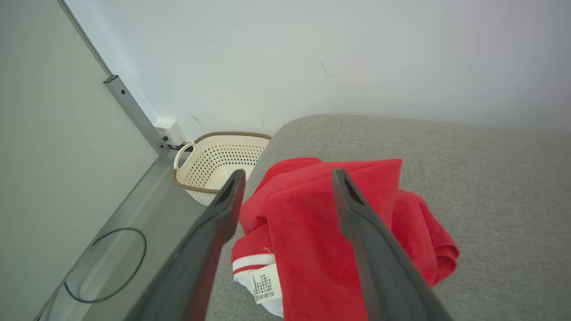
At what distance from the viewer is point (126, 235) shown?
63.4cm

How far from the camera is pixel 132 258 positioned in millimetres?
583

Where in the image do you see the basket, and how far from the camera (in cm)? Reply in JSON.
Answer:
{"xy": [204, 167], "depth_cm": 66.9}

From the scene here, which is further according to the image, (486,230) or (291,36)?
(291,36)

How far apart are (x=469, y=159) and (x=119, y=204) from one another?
0.841m

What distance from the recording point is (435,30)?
0.337m

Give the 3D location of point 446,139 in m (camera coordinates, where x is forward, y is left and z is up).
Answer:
(0.293, -0.224, 0.020)

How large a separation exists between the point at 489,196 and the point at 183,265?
0.933ft

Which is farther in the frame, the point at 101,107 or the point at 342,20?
the point at 101,107

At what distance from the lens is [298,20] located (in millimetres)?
383

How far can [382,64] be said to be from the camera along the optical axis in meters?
0.394

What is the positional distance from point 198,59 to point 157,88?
0.575ft

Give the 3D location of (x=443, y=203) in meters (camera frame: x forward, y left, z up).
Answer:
(0.216, -0.162, -0.050)

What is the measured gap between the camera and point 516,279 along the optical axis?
16.0 centimetres

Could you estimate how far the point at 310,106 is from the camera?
0.490 meters

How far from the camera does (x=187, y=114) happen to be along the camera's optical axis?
23.96 inches

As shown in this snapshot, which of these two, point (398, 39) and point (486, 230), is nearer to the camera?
point (486, 230)
